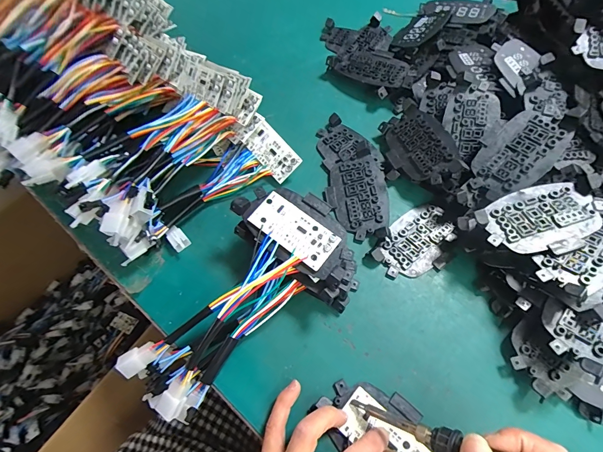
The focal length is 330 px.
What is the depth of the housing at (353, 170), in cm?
39.4
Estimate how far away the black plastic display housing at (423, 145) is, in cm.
38.7
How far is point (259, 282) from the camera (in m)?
0.28
